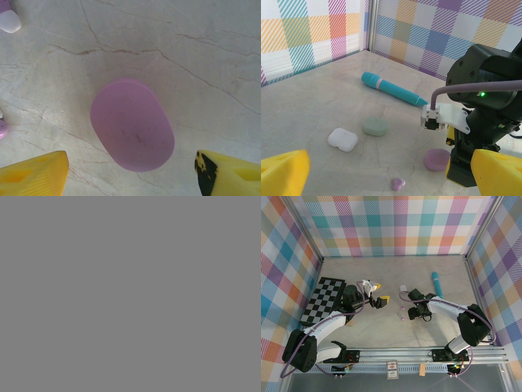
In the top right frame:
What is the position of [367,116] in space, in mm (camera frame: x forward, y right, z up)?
(429, -60, -48)

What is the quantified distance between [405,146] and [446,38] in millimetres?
515

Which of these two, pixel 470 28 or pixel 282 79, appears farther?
pixel 470 28

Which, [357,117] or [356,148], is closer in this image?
[356,148]

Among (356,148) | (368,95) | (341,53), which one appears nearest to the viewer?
(356,148)

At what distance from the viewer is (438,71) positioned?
75.0 centimetres

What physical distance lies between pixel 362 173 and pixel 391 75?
1.368ft

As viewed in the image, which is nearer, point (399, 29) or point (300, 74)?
point (300, 74)

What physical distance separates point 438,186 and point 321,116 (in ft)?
1.016

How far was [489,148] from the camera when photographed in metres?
0.240

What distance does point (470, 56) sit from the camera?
183 mm

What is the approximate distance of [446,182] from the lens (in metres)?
0.314

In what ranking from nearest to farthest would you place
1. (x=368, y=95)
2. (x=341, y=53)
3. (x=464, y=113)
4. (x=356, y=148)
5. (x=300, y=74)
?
(x=464, y=113), (x=356, y=148), (x=368, y=95), (x=300, y=74), (x=341, y=53)

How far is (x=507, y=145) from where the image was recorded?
42.4 centimetres

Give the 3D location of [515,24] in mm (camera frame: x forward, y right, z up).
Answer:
(544, 433, 251)

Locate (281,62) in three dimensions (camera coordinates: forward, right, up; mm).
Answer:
(507, -345, 114)

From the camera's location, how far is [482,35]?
0.604 m

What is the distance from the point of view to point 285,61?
517 mm

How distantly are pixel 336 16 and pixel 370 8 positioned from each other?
0.693 ft

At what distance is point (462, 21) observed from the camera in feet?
2.024

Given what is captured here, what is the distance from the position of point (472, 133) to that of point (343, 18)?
0.643 metres

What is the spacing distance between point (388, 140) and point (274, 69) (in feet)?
1.389

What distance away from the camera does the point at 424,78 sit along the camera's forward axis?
2.181 ft
